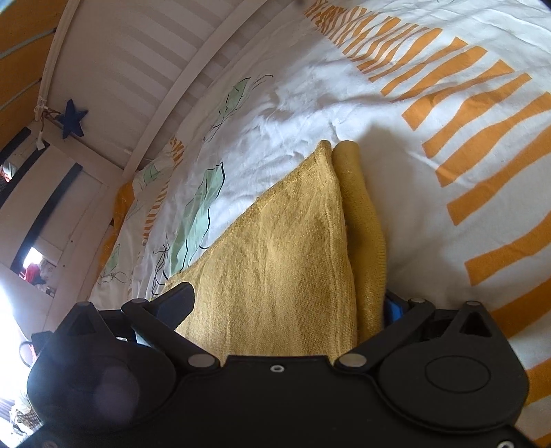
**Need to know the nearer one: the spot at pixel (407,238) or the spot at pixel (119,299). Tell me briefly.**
Closer: the spot at pixel (407,238)

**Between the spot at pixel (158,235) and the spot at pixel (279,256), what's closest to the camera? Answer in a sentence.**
The spot at pixel (279,256) is in front.

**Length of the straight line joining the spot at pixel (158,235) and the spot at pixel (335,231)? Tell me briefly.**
roughly 625 mm

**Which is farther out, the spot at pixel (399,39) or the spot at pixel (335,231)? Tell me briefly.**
The spot at pixel (399,39), by depth.

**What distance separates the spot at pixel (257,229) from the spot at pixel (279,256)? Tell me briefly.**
Around 52 mm.

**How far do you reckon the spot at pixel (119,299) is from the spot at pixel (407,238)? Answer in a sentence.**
That's roughly 870 mm.

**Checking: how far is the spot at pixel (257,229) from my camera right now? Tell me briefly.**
215 mm, roughly.

